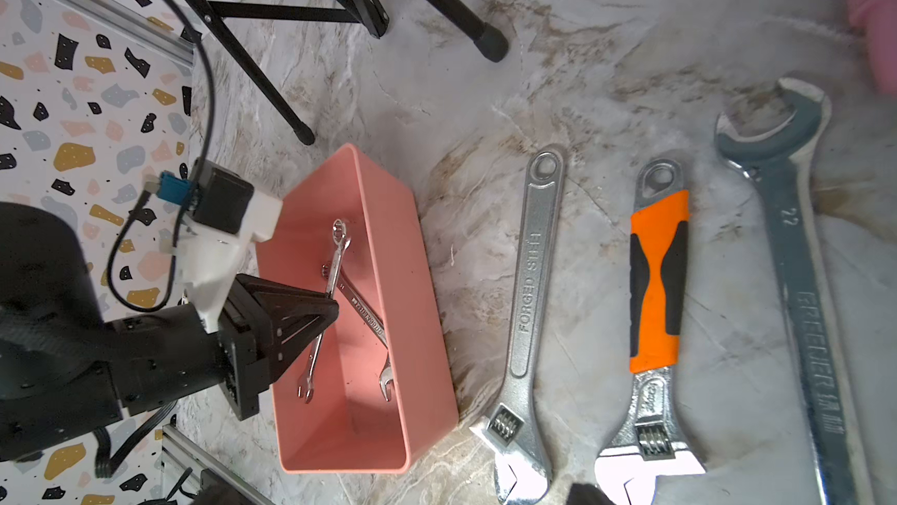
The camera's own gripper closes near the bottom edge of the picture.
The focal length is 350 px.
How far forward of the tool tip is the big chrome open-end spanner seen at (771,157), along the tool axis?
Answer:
about 135 millimetres
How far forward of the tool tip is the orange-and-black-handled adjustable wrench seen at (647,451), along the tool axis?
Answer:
about 89 millimetres
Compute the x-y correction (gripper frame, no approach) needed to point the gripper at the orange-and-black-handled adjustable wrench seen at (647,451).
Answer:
right: 145 millimetres; down: 79 millimetres
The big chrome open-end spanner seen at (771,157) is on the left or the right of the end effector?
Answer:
right
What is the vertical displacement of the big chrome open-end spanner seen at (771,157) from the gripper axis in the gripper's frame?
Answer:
up: 71 millimetres
